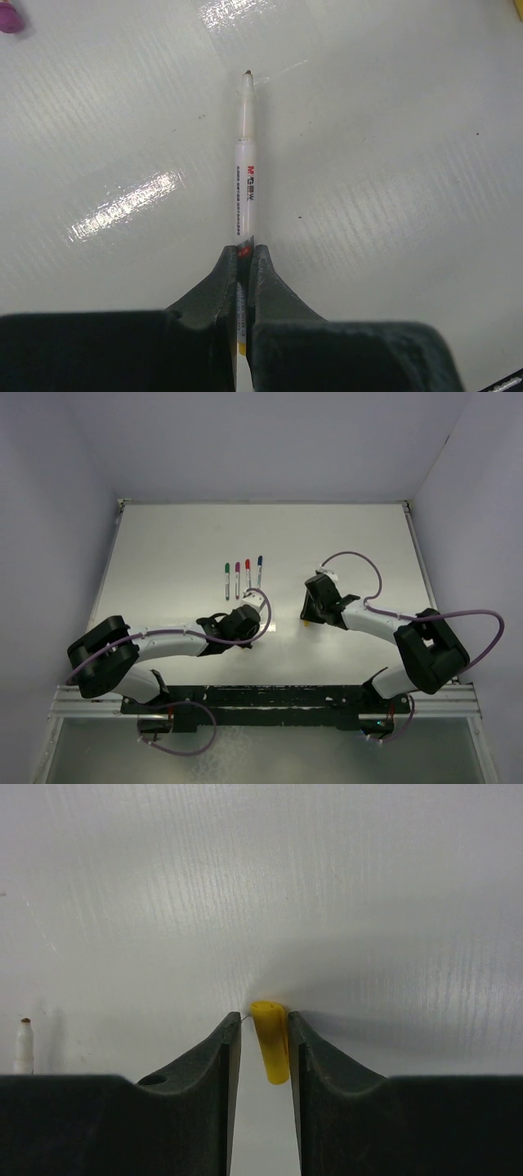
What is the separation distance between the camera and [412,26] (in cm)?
15.2

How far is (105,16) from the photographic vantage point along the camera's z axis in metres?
0.139

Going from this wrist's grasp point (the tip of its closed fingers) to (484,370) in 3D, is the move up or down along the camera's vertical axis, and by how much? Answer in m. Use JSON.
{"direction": "down", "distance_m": 0.077}

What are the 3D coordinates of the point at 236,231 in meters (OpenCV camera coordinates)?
(-0.013, 0.014, 0.141)

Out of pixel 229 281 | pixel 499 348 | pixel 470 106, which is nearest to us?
pixel 229 281

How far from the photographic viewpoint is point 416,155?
16.2 cm

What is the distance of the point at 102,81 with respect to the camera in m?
0.143

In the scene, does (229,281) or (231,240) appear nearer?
(229,281)

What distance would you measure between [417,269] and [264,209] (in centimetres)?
9.1

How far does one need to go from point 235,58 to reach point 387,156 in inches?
3.51

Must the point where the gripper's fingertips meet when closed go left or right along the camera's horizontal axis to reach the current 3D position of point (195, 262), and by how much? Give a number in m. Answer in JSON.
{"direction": "left", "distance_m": 0.027}

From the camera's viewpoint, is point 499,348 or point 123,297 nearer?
point 123,297

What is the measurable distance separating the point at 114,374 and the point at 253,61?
14.3 centimetres

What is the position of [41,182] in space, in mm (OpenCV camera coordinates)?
(-105, -8, 147)

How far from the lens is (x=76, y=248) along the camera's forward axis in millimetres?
153

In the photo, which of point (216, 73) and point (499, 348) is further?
point (499, 348)

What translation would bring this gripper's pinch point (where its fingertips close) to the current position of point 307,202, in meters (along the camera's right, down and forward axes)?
(0.029, -0.023, 0.012)

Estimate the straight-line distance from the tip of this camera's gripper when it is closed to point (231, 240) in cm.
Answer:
1.5

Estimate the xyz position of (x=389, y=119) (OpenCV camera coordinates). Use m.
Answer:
(0.062, -0.040, 0.158)

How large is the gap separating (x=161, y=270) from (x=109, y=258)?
2.6 cm

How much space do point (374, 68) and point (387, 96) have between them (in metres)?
0.015

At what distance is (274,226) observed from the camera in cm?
16.1

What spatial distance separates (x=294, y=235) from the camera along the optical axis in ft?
0.533

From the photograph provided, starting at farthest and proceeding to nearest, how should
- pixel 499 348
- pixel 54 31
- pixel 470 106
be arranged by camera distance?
pixel 499 348 > pixel 470 106 > pixel 54 31

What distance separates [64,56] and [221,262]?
4.58 inches

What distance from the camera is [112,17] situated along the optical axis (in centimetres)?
14.0

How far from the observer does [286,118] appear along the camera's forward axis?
15.3cm
